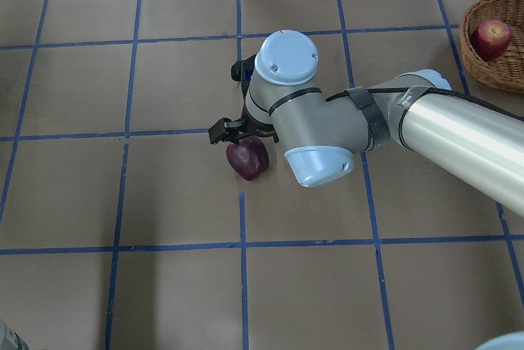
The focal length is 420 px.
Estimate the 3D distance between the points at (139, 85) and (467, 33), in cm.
70.9
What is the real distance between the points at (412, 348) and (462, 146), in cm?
46.2
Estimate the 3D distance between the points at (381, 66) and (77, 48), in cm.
70.3
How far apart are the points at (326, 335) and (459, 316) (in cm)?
22.9
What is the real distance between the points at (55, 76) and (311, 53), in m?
0.67
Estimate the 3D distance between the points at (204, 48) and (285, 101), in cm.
49.5
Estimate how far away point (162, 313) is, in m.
0.74
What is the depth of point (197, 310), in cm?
74.3
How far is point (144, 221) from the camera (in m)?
0.81
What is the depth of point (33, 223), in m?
0.83
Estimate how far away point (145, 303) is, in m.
0.75
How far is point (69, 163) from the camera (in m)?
0.87
